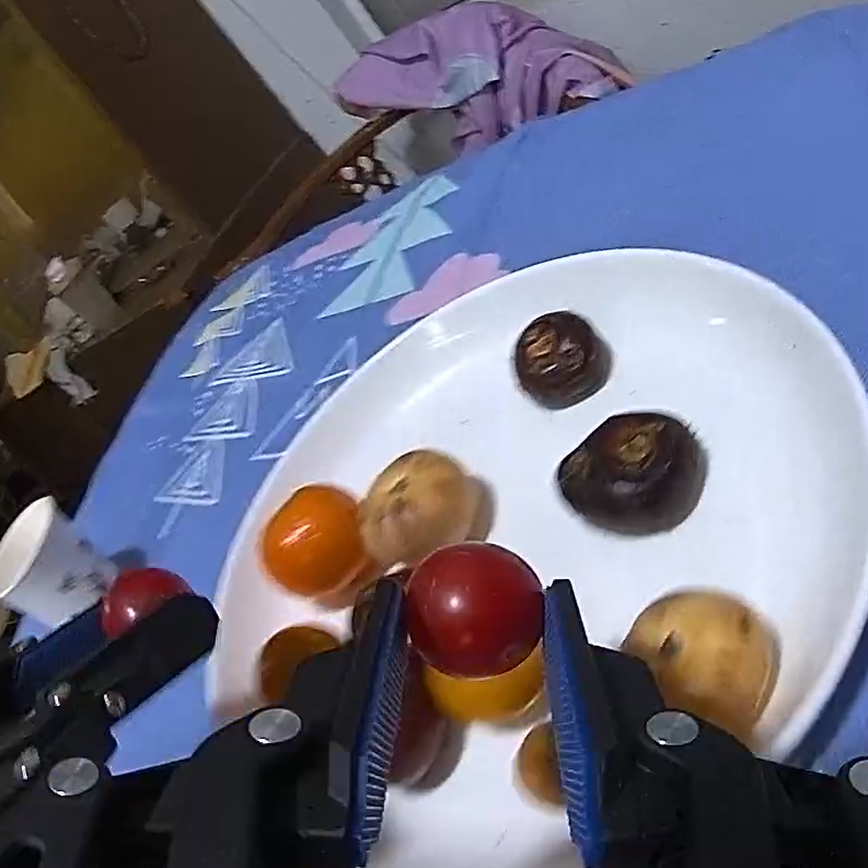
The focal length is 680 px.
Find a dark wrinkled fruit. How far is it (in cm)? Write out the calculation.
Pixel: (633, 476)
Opposite edges: (590, 521), (688, 427)
Size in the image = √((688 - 590)² + (521 - 427)²) = 136 px
Actual size ≈ 4.4 cm
Depth = focal length · actual size / size in the image = 680 · 4.4 / 136 = 22.0 cm
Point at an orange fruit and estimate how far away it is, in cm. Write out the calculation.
Pixel: (310, 545)
Opposite edges: (301, 487), (323, 598)
Size in the image = √((323 - 301)² + (598 - 487)²) = 113 px
Actual size ≈ 4.4 cm
Depth = focal length · actual size / size in the image = 680 · 4.4 / 113 = 26.5 cm
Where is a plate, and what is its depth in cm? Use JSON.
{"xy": [712, 343], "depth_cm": 23.9}
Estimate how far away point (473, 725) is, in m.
0.203
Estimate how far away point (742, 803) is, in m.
0.062
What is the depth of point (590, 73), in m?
0.753
